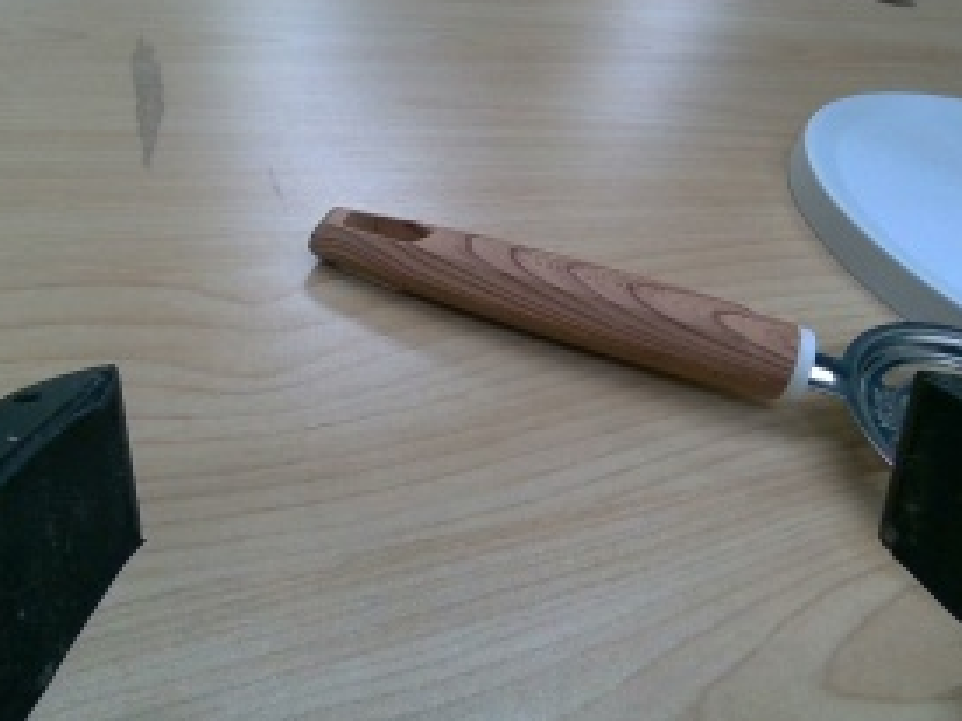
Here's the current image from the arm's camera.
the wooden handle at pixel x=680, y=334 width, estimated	1.9 cm.
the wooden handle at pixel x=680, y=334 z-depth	17.1 cm.
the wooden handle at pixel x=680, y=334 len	11.7 cm.
